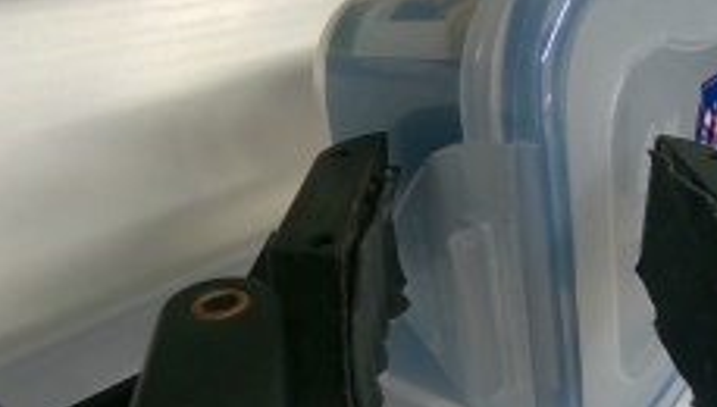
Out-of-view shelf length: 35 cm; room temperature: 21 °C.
**depth from camera for the point at 490,233**
Around 9.2 cm

**depth of the point at 386,233**
Around 9.1 cm

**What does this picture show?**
Two dark gripper jaws are open in front of clear, bluish plastic containers, with a pale, shiny surface on the left.

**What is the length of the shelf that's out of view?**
The shelf is 35 cm long.

**What distance separates the container located at 640,108 from the camera?**
Around 10.0 cm

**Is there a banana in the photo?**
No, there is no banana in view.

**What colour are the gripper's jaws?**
The gripper's jaws are black.

**Tell me how far into the scene the point at 10,308 sits, measured from the camera.**
Around 13.7 cm

